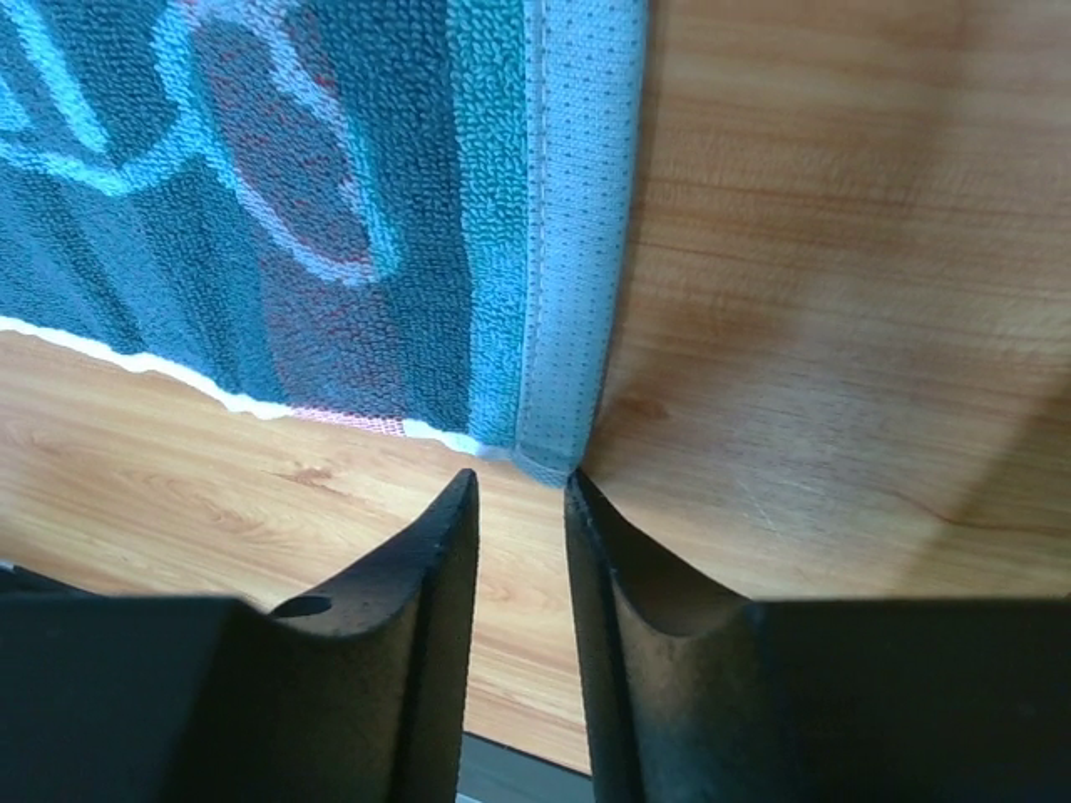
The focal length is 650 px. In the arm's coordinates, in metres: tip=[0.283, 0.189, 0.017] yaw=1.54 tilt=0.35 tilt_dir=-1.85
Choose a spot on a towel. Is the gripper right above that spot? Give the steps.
Towel: at (325, 209)
Going straight down, the gripper lands at: (527, 478)
Error right in the picture ~ -0.033 m
Error up in the picture ~ 0.066 m
Picture right, in the arm's axes = (cos(yaw), sin(yaw)) = (cos(1.54), sin(1.54)) = (0.031, 1.000)
Picture up, in the arm's axes = (-sin(yaw), cos(yaw)) = (-1.000, 0.031)
Move = error right * picture right + error up * picture up = -0.033 * (0.031, 1.000) + 0.066 * (-1.000, 0.031) = (-0.067, -0.031) m
New position = tip + move = (0.283, 0.189) + (-0.067, -0.031) = (0.216, 0.158) m
Length of the move = sqrt((-0.067)**2 + (-0.031)**2) = 0.074 m
Lined up (within 0.02 m)? 0.074 >= 0.02, so no
